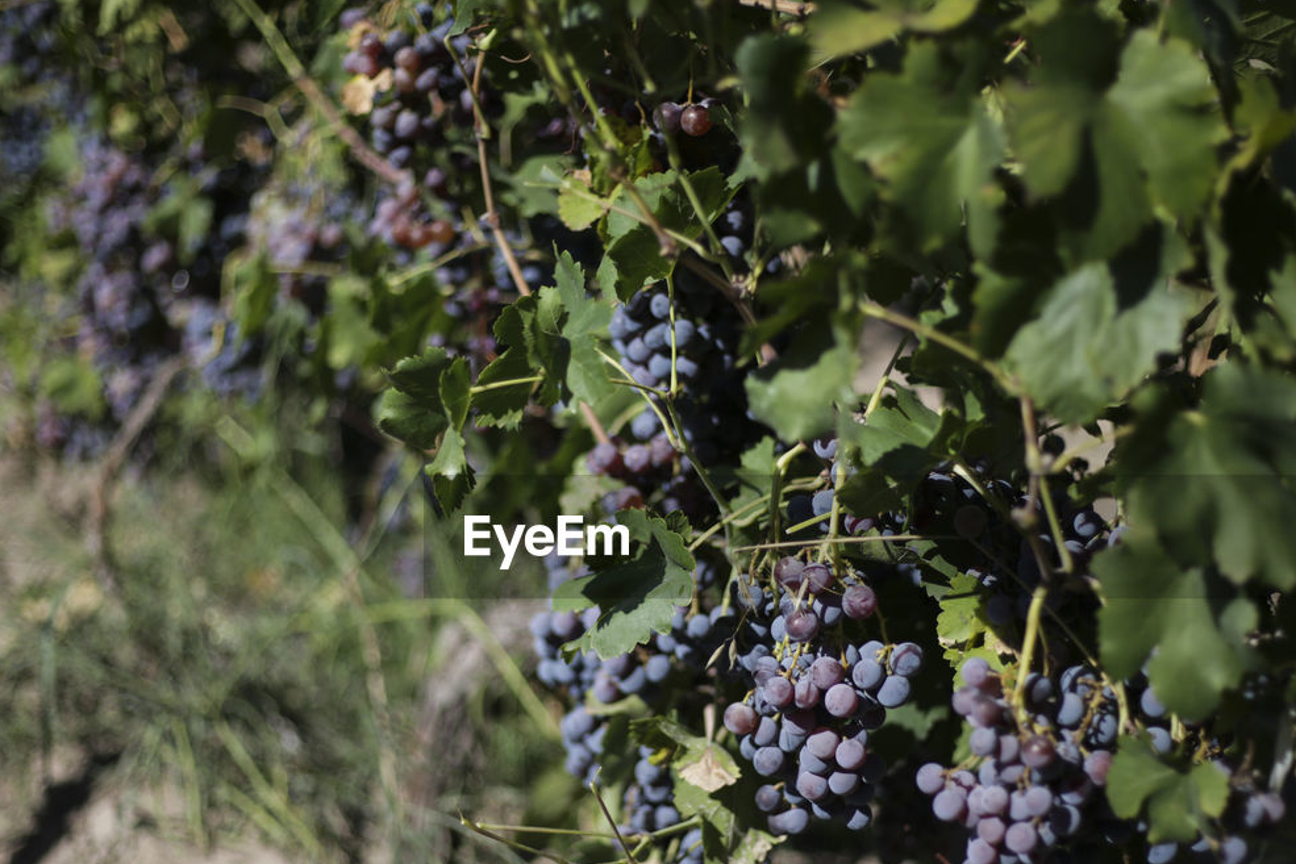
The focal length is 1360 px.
Question: How far into the scene is the grape stem at (483, 171), counting from the camera, in mm?
Answer: The depth is 895mm.

Question: Under 380mm from the camera, the bunch of purple grape at (1025, 802)?
Answer: nope

Question: What is the direct line distance between the spot at (966, 94) and the spot at (1054, 809), in mm?
Answer: The distance is about 337mm.

Question: Measure how far the green grape leaf at (1241, 480) and the bunch of purple grape at (1025, 802) are from each other. Measure in mm.
Answer: Just about 192mm.

